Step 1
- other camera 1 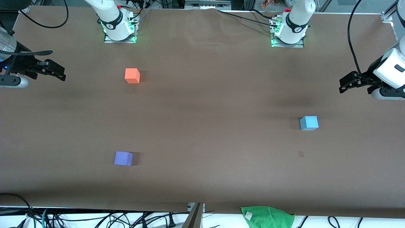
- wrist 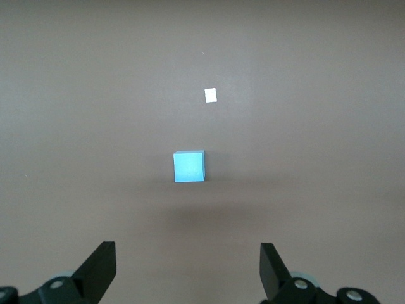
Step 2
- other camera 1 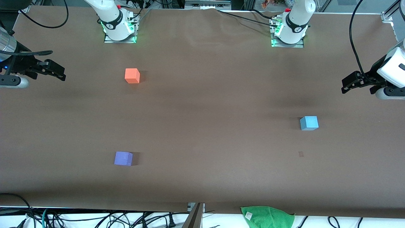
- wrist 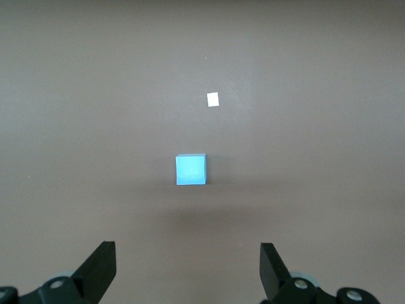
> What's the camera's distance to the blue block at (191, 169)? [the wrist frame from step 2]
0.510 metres
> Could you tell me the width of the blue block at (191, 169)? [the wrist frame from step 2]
0.063 metres
